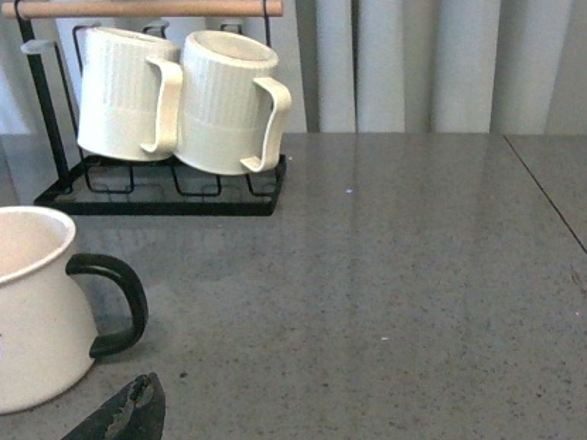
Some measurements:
Q1. Could you estimate how far the surface at (x=38, y=135) is from the camera?
A1. 77cm.

Q2. Need the camera-distance difference: the surface at (x=570, y=239) minus the surface at (x=423, y=345).
A2. 12cm.

Q3. Estimate the distance from the camera to the surface at (x=53, y=65).
A3. 53cm.

Q4. Is the surface at (x=123, y=396) more distant from the camera than 11cm? (yes/no)
A4. No.

